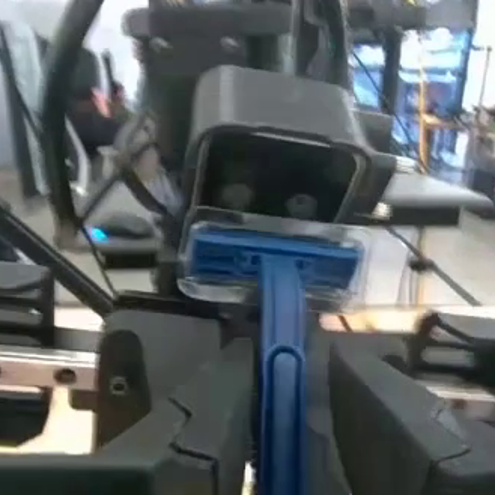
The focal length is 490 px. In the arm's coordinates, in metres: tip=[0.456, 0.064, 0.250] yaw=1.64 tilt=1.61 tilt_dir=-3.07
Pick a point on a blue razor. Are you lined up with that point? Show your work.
Blue razor: at (279, 339)
Going straight down, the gripper lands at: (300, 356)
Offset right in the image ~ -0.005 m
Offset up in the image ~ -0.007 m (measured parallel to the ground, though from here the point appears above the landing spot)
Image right, in the arm's axes = (cos(yaw), sin(yaw)) = (cos(1.64), sin(1.64)) = (-0.069, 0.998)
Image up, in the arm's axes = (-sin(yaw), cos(yaw)) = (-0.998, -0.069)
Move = offset right * image right + offset up * image up = -0.005 * (-0.069, 0.998) + (-0.007) * (-0.998, -0.069) = (0.007, -0.005) m
New position = tip + move = (0.456, 0.064) + (0.007, -0.005) = (0.463, 0.059) m
Length of the move = sqrt(0.007**2 + (-0.005)**2) = 0.009 m
Lined up (within 0.02 m)? 0.009 < 0.02, so yes
